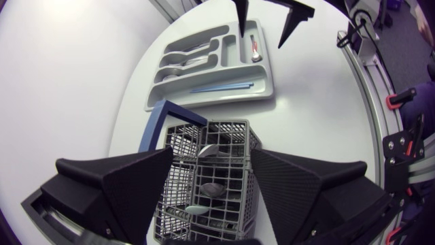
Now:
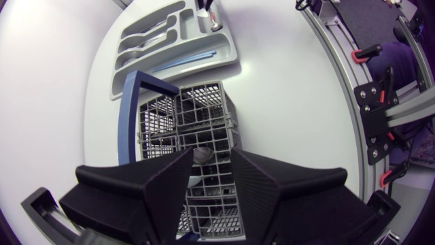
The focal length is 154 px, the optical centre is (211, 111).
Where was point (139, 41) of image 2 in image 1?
[181, 59]
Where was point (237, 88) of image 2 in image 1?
[268, 124]
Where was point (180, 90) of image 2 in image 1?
[208, 122]
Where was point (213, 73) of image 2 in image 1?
[247, 105]
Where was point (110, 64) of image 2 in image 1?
[150, 77]
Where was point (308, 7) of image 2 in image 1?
[348, 44]
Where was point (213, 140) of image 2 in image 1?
[229, 178]
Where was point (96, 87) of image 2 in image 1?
[133, 93]
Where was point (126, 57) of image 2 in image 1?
[166, 72]
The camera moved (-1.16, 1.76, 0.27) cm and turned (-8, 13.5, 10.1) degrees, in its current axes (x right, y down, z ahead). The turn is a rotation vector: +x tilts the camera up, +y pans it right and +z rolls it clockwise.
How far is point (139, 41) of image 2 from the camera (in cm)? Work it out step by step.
Match in image 1: (181, 59)
Lens distortion: too large to triangulate
Depth by eye ≈ 43.9 cm
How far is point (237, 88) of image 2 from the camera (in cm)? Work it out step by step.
Match in image 1: (268, 124)
Lens distortion: small
Corrected for the turn = (268, 124) rotated by (8, -13.5, -10.1) degrees = (229, 96)
Parallax in x = 229 - 237 = -8 px, too small to triangulate
Depth by eye ≈ 32.0 cm
